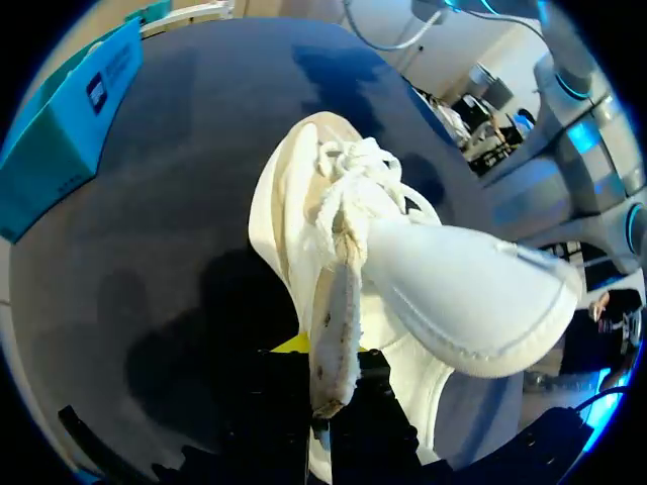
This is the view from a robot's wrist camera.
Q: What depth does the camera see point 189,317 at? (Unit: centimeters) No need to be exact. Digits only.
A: 15
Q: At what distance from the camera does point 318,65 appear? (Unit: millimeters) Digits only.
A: 308
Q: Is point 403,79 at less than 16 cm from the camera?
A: No
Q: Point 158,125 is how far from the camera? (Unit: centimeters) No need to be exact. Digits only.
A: 18
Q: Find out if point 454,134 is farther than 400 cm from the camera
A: No
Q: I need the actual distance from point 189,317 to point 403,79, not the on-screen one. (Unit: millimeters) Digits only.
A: 657
